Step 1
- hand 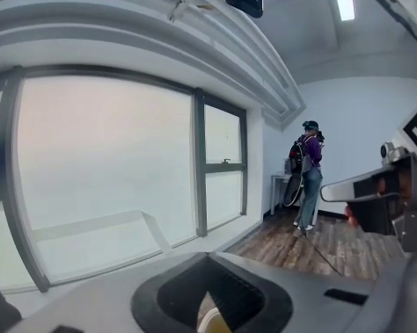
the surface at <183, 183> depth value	1.37 m
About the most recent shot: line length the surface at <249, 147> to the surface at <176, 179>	1.27 m
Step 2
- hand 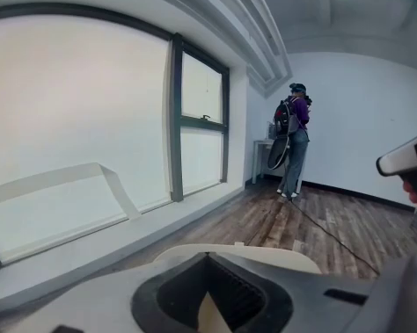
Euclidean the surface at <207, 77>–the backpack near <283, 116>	1.05 m
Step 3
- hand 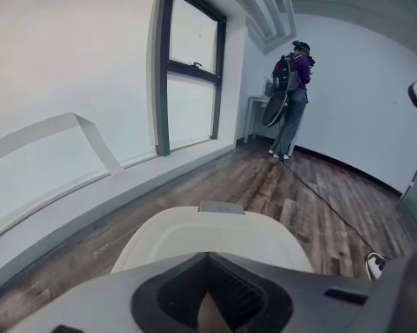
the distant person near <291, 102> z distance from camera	1.37 m
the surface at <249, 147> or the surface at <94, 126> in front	the surface at <94, 126>
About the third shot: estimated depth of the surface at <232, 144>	1.84 m
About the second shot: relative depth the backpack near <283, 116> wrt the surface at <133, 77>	0.64 m
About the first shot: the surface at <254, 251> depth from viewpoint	1.22 m
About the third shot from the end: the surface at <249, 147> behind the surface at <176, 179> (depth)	0.71 m
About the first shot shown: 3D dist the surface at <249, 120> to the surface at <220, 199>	1.29 m
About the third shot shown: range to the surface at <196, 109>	1.54 m
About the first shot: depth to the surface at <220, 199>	1.75 m
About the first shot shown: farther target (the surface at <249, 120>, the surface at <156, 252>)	the surface at <249, 120>
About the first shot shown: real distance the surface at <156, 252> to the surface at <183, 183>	0.77 m
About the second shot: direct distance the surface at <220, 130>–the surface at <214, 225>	1.27 m
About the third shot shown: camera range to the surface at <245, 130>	2.14 m
